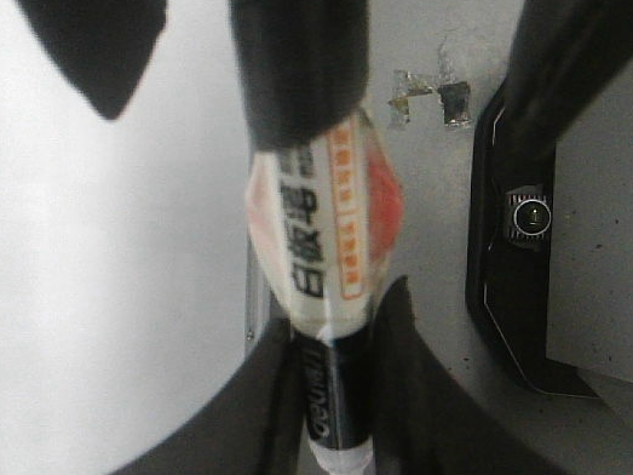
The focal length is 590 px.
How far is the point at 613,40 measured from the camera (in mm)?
66

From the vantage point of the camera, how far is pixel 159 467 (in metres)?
0.070

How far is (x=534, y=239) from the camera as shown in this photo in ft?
2.701

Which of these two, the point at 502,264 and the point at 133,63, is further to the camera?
the point at 502,264

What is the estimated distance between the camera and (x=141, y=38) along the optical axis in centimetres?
10.0

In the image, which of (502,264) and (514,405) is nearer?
(502,264)

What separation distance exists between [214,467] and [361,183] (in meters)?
0.053

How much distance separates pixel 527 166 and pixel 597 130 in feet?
0.542

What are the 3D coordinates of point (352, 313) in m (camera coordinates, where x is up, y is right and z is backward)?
(-0.015, 0.007, -0.114)

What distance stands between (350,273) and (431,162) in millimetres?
930

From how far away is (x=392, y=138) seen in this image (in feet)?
3.331

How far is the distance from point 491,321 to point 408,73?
1.434ft

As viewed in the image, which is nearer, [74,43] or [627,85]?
[74,43]

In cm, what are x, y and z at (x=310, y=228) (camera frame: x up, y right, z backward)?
(0.2, -0.1, -10.5)

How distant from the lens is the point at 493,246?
0.902 meters

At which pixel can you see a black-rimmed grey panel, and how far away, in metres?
[631,241], 0.626 metres

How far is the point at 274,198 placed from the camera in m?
0.105

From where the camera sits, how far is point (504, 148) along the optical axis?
0.890 meters
